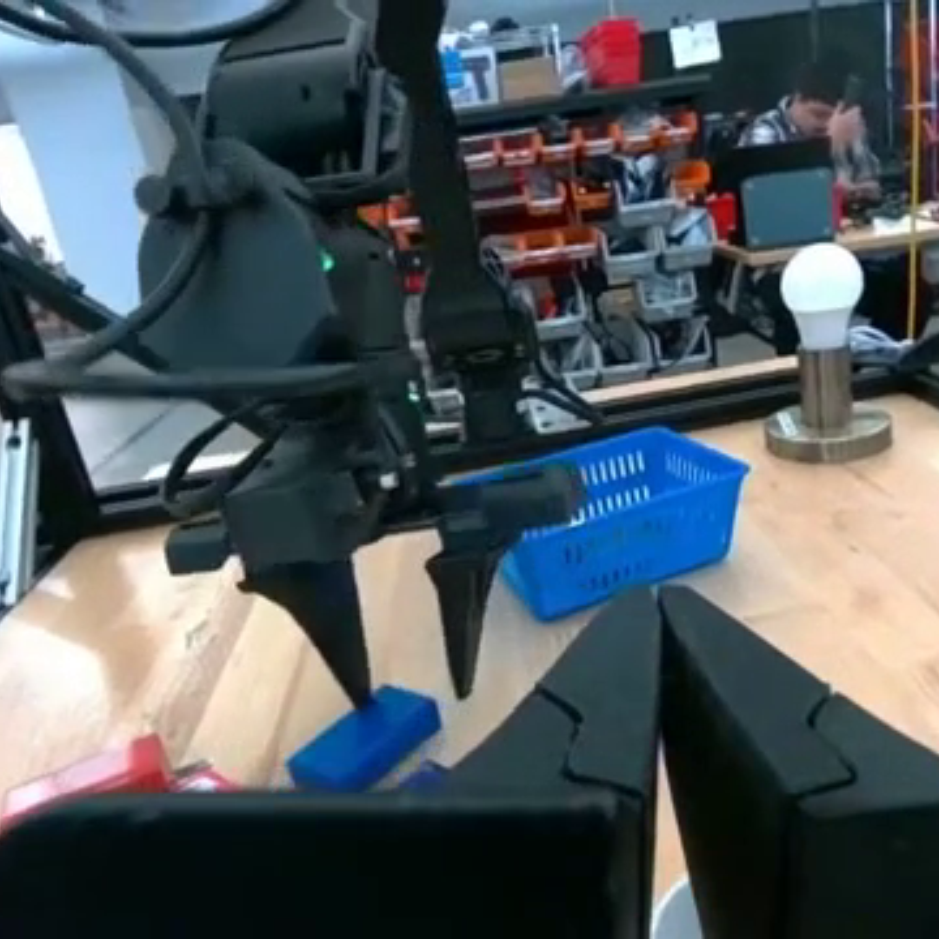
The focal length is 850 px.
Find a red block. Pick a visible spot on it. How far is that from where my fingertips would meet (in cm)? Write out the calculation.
Where the fingertips would meet: pixel (652, 618), depth: about 10.9 cm
Red block: pixel (123, 770), depth: about 32.2 cm
Forward = object depth - fingertip depth = 32.2 - 10.9 = 21.3 cm
Right of the fingertips: about -18.1 cm
Down from the fingertips: about 9.5 cm
Straight-line distance = sqrt(forward^2 + right^2 + down^2) = sqrt(21.3^2 + (-18.1)^2 + 9.5^2) = 29.5 cm
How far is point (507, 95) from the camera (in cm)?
217.7
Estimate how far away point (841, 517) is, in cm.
54.1
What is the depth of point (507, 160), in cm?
216.1
